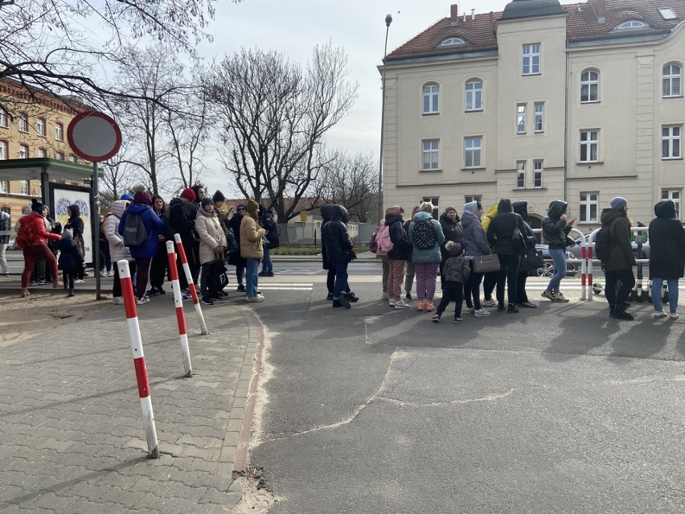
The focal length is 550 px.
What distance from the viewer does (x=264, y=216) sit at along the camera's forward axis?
1257 centimetres

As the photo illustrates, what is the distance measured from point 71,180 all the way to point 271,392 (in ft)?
43.3

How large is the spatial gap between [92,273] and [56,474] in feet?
45.2

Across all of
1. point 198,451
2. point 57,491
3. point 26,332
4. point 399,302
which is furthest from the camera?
point 399,302

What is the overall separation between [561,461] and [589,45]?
3461cm

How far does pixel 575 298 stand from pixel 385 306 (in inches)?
149

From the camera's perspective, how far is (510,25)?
33.3 meters

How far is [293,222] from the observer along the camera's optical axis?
4253cm

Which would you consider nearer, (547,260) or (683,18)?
(547,260)

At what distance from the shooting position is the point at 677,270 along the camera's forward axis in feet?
27.2

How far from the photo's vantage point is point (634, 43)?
3194 cm

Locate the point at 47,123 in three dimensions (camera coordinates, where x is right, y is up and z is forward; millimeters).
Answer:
(-6833, 3087, 12664)

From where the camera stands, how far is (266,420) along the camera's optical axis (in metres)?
4.38

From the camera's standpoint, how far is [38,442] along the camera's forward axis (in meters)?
3.68

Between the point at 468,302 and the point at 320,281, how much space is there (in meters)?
5.59

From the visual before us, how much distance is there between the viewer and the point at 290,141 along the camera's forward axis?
3775 cm

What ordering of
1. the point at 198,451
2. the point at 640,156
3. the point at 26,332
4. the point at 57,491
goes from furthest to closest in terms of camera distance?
the point at 640,156 > the point at 26,332 > the point at 198,451 > the point at 57,491

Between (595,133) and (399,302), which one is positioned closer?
(399,302)

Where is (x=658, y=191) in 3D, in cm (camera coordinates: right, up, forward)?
(1868, 385, 3241)

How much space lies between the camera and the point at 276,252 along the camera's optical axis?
32.2 m

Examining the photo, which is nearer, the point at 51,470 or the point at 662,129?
the point at 51,470

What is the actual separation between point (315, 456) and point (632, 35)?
36.1 metres

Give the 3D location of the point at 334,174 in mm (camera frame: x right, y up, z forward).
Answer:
(-783, 8488, 56125)
